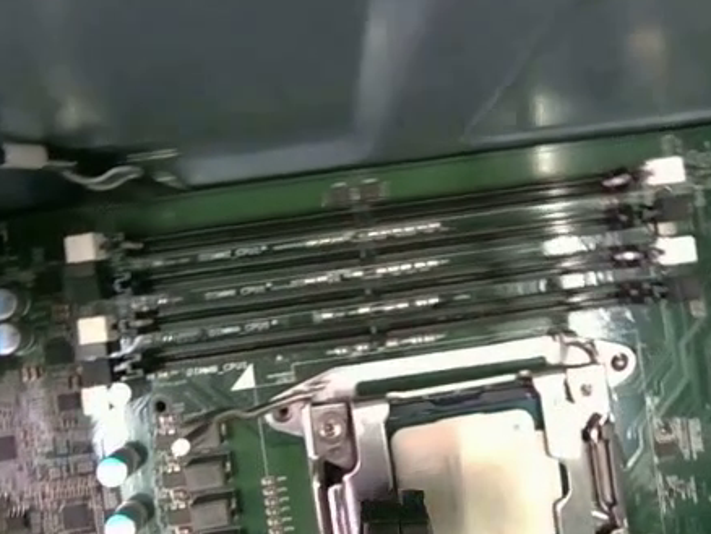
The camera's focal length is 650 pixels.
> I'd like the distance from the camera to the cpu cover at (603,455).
approx. 6.8 inches
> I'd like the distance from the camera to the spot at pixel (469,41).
approx. 4.0 inches
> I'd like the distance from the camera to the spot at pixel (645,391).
approx. 7.1 inches
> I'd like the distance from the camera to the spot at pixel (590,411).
approx. 6.8 inches
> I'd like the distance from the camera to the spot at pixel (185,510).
approx. 6.7 inches
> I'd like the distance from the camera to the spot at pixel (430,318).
approx. 6.9 inches
